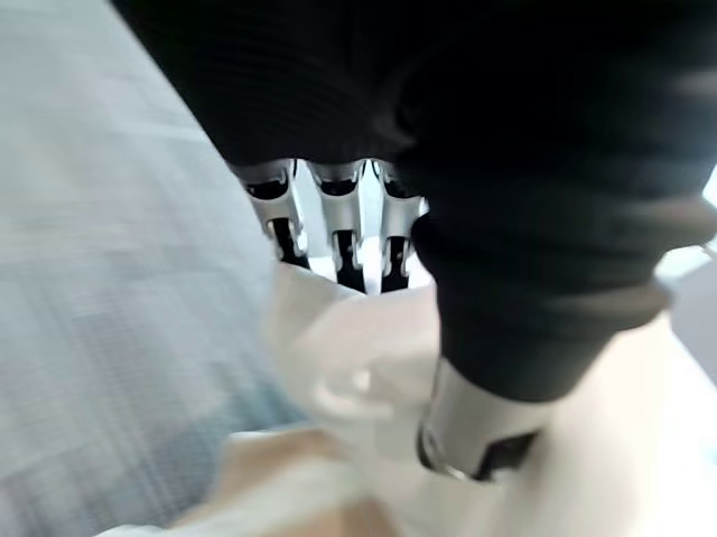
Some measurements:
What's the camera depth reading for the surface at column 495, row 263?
6.5 centimetres.

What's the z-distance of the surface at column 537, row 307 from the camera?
6.5 centimetres.

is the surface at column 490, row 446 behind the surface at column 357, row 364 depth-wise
No.

